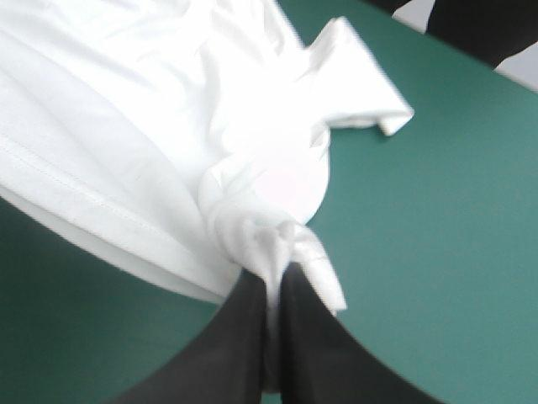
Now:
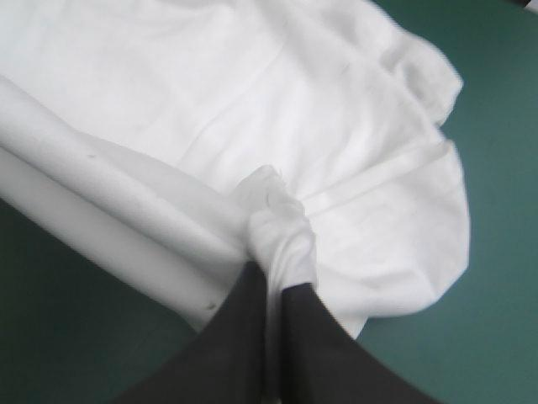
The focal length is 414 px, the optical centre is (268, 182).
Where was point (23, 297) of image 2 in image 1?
[131, 291]
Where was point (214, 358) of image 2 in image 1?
on the gripper
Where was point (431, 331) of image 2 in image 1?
[413, 336]
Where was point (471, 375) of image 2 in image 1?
[438, 370]
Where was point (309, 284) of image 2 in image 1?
on the gripper
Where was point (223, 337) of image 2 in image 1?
on the gripper
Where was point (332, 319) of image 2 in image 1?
on the gripper
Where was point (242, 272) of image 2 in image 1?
on the gripper
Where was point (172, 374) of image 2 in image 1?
on the gripper
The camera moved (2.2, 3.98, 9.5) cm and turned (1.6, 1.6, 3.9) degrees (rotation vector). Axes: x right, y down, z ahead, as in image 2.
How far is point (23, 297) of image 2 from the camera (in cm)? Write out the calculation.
Match in image 1: (131, 291)
Lens distortion: small
With the camera's turn undone = (131, 291) rotated by (-1.6, -1.6, -3.9) degrees = (125, 314)
Parallax in x = 125 - 23 = 102 px
Pixels from centre = 125 - 268 = -143 px
Depth = (focal length * move right - pixels from centre * move ahead) / parallax = (414 * 2.2 - (-143) * 9.5) / 102 = (910.8 - (-1358.5)) / 102 = 2269.3 / 102 = 22.2 cm
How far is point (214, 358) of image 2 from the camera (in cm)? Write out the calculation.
Match in image 1: it moves with the camera, so can't triangulate
Depth by eye ~ 7.2 cm
